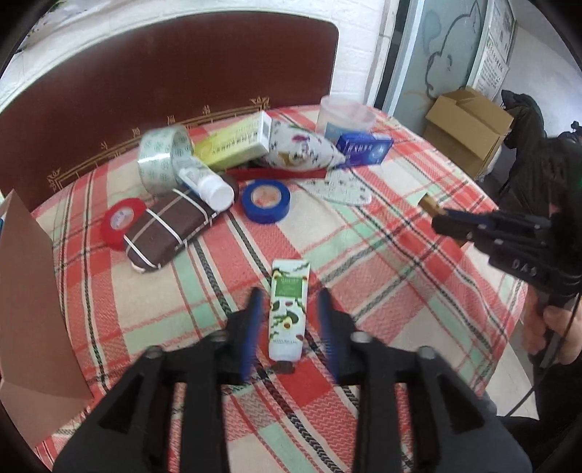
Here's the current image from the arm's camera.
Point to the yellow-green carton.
(236,142)
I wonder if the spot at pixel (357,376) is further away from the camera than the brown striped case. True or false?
False
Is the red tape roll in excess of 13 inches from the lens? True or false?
False
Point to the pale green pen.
I don't see any pale green pen in this image.
